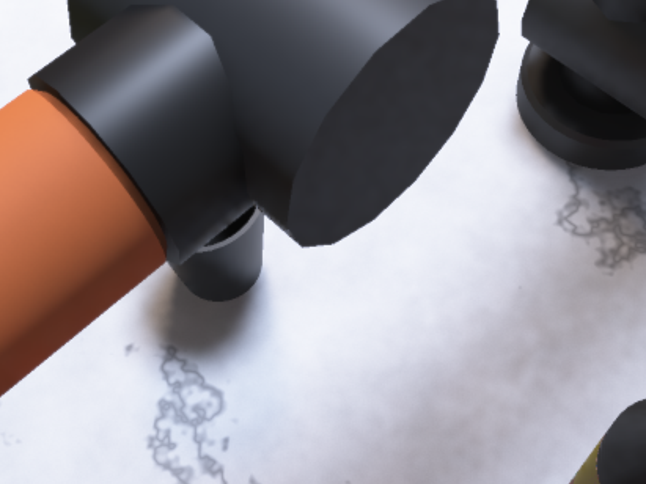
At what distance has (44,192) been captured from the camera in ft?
0.81

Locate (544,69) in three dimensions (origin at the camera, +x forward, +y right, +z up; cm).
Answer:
(67.6, 15.2, 11.9)

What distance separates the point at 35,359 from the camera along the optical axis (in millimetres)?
263

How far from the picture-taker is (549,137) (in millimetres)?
671

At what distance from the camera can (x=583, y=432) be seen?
23.60 inches

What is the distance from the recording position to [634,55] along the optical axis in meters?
0.58

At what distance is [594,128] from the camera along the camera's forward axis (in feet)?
2.14

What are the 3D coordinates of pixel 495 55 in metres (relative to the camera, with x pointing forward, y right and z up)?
(0.727, 0.128, 0.138)

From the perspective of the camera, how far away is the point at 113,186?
9.98 inches

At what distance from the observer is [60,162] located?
0.25 meters

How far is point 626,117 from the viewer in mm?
656
